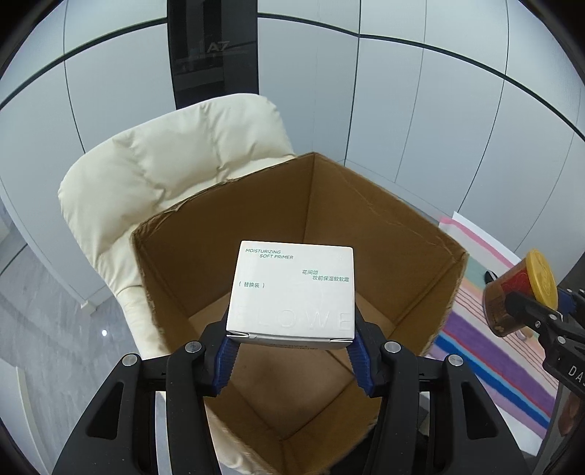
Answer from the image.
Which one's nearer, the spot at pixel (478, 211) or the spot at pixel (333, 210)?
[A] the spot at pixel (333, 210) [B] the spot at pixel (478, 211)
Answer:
A
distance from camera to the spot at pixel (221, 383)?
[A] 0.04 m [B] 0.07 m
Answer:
B
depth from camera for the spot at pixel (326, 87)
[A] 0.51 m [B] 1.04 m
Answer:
B
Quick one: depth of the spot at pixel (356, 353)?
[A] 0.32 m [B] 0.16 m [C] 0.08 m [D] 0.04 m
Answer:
C
